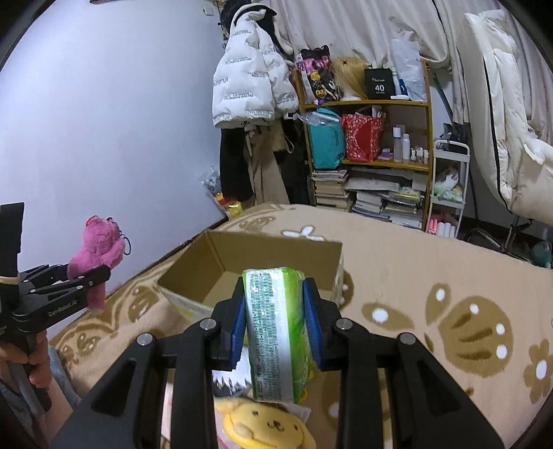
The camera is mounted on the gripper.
> What's the range from the camera to the spot at pixel (157, 324)? In centimeters, please.
33.7
> Where along the depth axis is the spot at pixel (205, 187), counting from the camera? In centimeters, please.
126.1
> What's the 3D distance the spot at pixel (247, 226) to the spot at pixel (213, 199)? In centimeters, please.
86.6
> Is the spot at pixel (247, 226) less than 50 centimetres away from where the picture was taken? Write 1 for yes and 0 for no.
0
> How far back from the lens is the spot at pixel (263, 400)? In centimeters, please.
7.9
> whats closer to the camera the spot at pixel (233, 287) or the spot at pixel (185, 179)
spot at pixel (233, 287)
> What distance separates the spot at pixel (213, 199) from the camera? In centimeters, please.
141.1
> Could you work out the distance between the spot at pixel (263, 400) and the spot at pixel (233, 287)? In centimeters, please.
32.5
